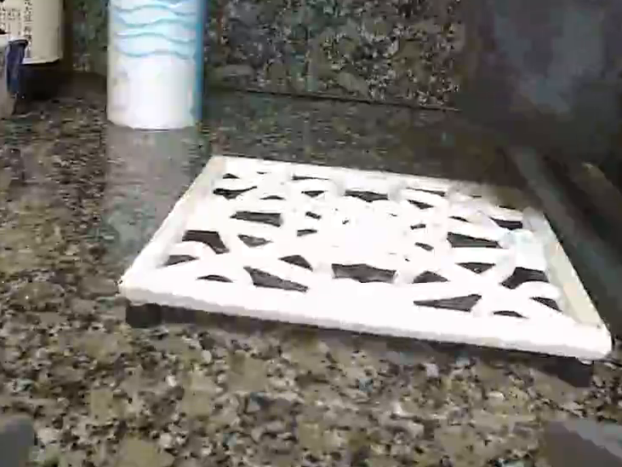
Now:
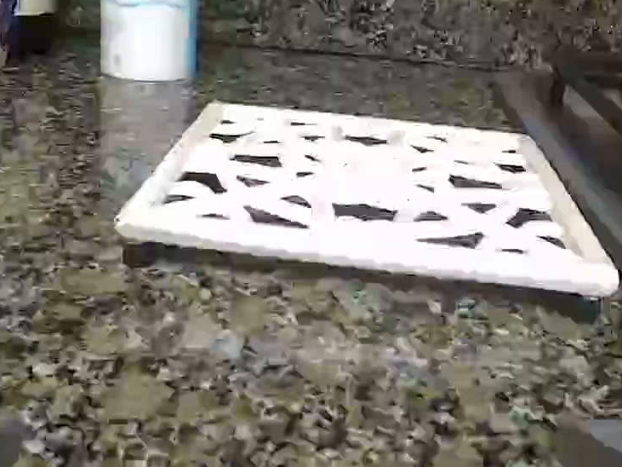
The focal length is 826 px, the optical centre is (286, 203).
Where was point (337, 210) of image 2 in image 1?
[336, 270]
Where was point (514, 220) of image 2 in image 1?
[510, 280]
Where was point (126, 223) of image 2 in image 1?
[129, 285]
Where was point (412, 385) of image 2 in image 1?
[407, 452]
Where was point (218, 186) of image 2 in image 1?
[220, 245]
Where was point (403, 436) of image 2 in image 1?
out of view
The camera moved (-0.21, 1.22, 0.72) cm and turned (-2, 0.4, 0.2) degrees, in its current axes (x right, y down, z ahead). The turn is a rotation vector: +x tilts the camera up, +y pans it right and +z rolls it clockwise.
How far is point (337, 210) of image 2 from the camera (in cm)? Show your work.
Same point in image 1: (336, 270)
Lens distortion: small
Corrected for the turn = (336, 270) rotated by (2, -0.4, -0.2) degrees = (330, 241)
Parallax in y = 241 - 210 = 31 px
Pixels from centre = 241 - 203 = 38 px
Depth = (focal length * move down - pixels from centre * move ahead) / parallax = (826 * 1.22 - 38 * 0.72) / 31 = (1007.72 - 27.36) / 31 = 980.36 / 31 = 31.6 cm
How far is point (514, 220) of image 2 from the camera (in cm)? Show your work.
Same point in image 1: (510, 280)
Lens distortion: small
Corrected for the turn = (510, 280) rotated by (2, -0.4, -0.2) degrees = (503, 250)
Parallax in y = 250 - 220 = 30 px
Pixels from centre = 250 - 203 = 47 px
Depth = (focal length * move down - pixels from centre * move ahead) / parallax = (826 * 1.22 - 47 * 0.72) / 30 = (1007.72 - 33.84) / 30 = 973.88 / 30 = 32.5 cm
